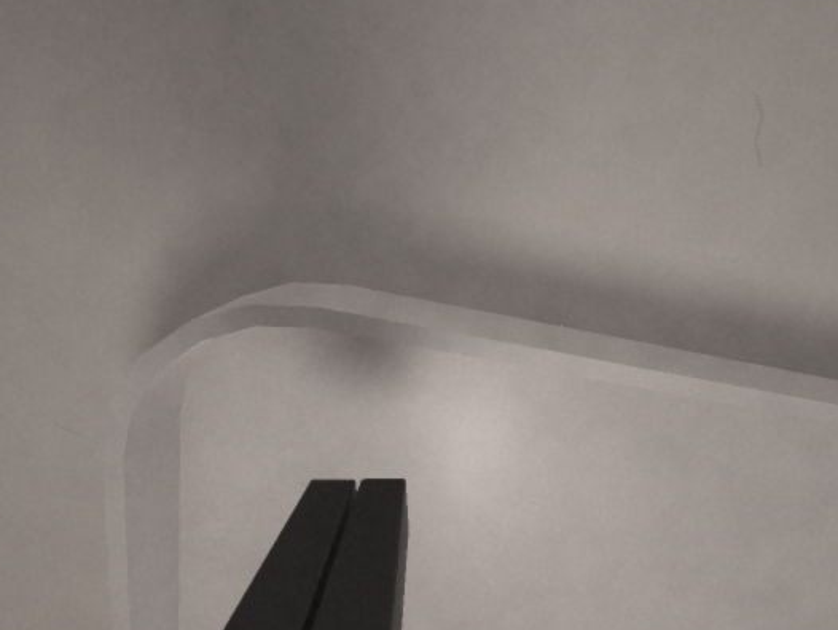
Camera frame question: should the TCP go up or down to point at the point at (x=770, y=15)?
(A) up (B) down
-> (A)
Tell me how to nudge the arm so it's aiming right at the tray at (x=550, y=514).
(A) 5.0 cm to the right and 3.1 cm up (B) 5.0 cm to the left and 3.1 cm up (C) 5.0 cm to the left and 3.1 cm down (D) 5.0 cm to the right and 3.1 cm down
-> (D)
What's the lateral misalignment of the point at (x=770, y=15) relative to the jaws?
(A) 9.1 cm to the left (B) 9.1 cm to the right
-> (B)
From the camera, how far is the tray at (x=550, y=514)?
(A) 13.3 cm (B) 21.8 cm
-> (A)
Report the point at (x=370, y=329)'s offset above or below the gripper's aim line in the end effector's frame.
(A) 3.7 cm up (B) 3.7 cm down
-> (A)
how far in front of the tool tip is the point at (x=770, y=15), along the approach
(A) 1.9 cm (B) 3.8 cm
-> (B)
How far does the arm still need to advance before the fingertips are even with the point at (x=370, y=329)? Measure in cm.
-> 1.1 cm
